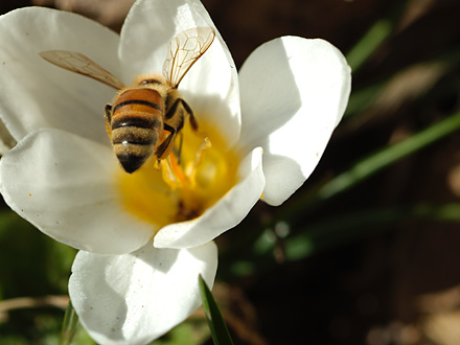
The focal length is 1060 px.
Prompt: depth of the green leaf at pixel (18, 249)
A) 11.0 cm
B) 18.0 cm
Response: A

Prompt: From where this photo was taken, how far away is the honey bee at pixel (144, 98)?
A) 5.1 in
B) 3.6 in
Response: B

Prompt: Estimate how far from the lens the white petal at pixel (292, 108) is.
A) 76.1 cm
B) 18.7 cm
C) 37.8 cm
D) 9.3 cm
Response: D

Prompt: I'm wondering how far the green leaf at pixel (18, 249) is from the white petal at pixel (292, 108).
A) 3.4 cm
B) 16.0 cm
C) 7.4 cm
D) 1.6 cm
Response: A

